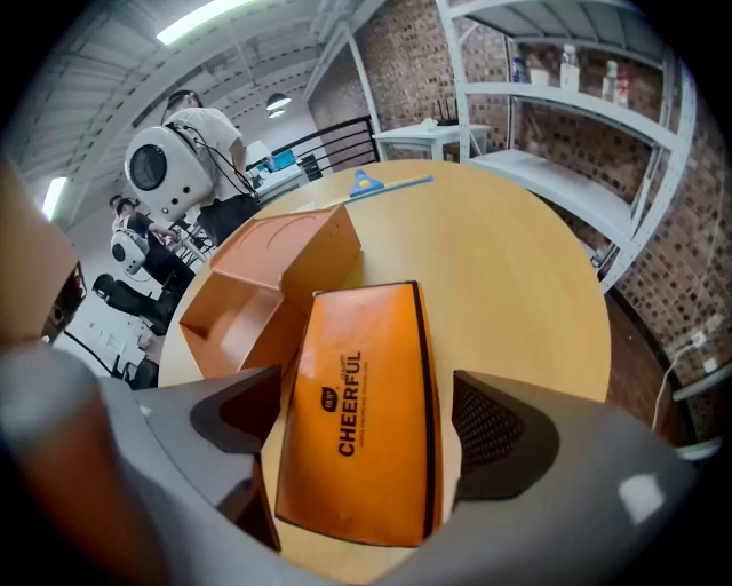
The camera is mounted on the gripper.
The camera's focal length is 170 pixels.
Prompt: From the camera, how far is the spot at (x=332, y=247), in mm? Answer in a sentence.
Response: In this image, the depth of the spot at (x=332, y=247) is roughly 201mm.

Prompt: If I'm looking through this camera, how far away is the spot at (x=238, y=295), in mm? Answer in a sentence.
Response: Along the camera's viewing axis, the spot at (x=238, y=295) is 278mm out.

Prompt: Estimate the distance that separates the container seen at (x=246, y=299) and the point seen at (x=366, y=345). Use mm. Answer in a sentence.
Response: The real-world distance between the container seen at (x=246, y=299) and the point seen at (x=366, y=345) is approximately 274mm.

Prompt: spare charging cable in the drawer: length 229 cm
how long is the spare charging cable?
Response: 229 cm

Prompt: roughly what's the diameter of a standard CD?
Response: 12 cm

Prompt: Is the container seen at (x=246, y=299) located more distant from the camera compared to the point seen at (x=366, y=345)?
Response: yes

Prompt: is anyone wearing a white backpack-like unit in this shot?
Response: yes

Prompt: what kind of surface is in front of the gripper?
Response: a light wooden tabletop

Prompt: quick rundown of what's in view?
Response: An orange box, an open box, a blue-handled tool, a table, metal shelving with bottles, and people wearing white packs.

